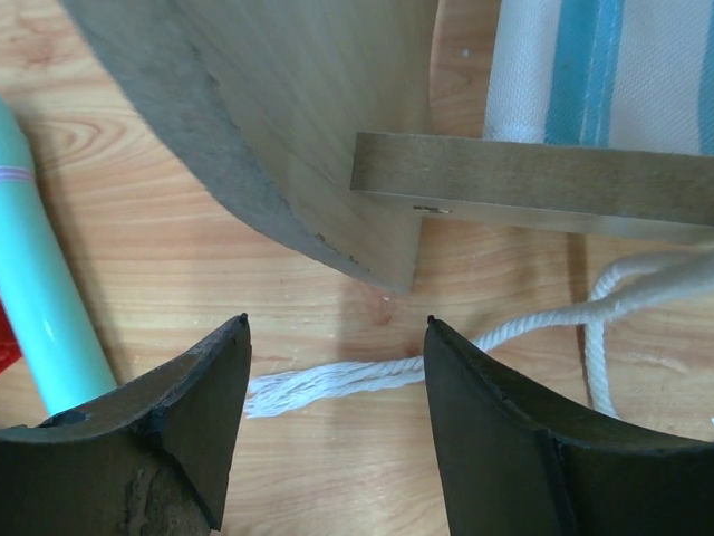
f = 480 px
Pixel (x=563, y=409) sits 3.3 inches from the camera.
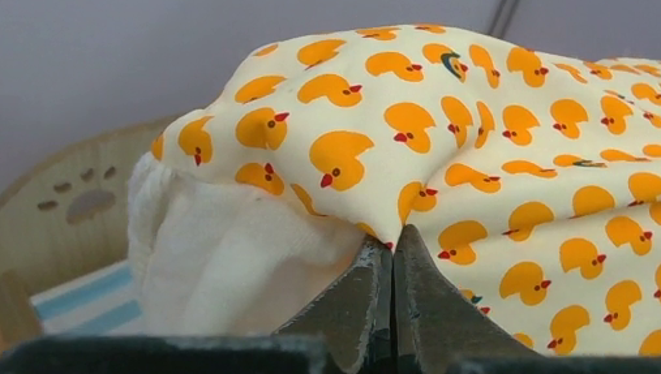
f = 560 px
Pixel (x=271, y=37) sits 29.7 inches from the camera.
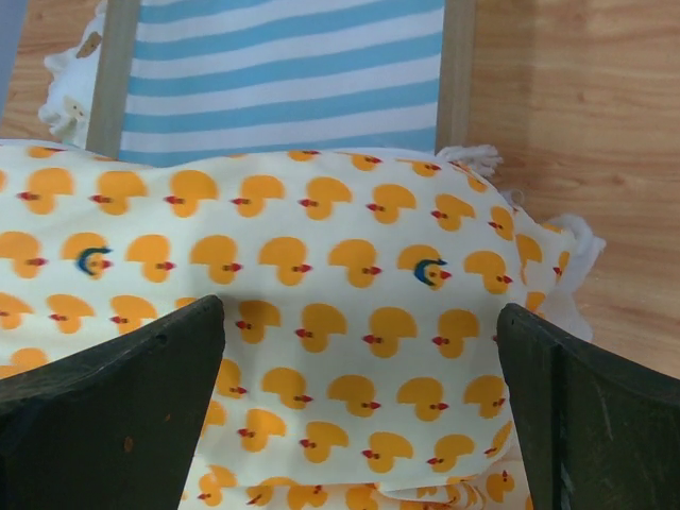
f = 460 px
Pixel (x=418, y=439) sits 6.3 inches from the camera.
